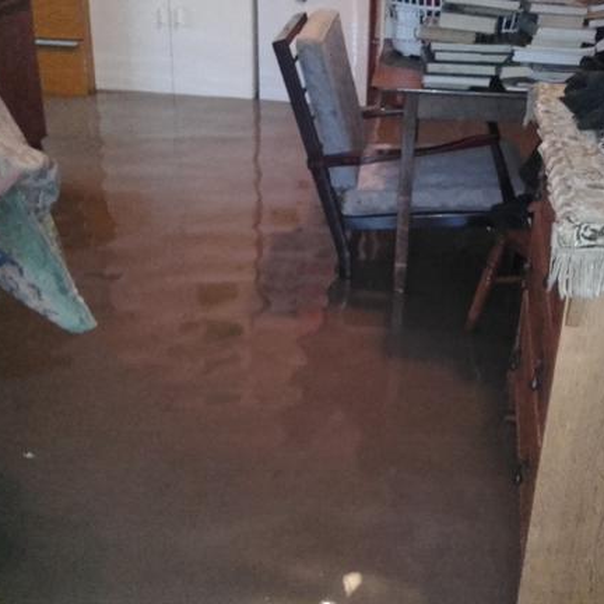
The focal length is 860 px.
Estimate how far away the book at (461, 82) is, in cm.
255.1
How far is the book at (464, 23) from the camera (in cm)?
256.4
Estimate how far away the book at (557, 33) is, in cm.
248.4
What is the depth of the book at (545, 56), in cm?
250.6
